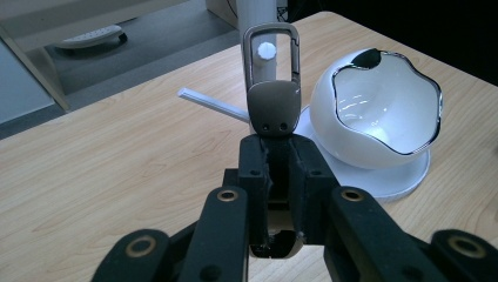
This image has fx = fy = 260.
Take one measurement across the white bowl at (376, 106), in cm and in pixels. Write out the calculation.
Real size ≈ 13.3 cm
Edge pixels: (311, 103), (439, 115)
Size in pixels = √((439 − 311)² + (115 − 103)²) = 129 px
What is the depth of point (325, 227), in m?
0.079
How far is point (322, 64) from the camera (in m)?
0.455
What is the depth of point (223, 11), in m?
1.837
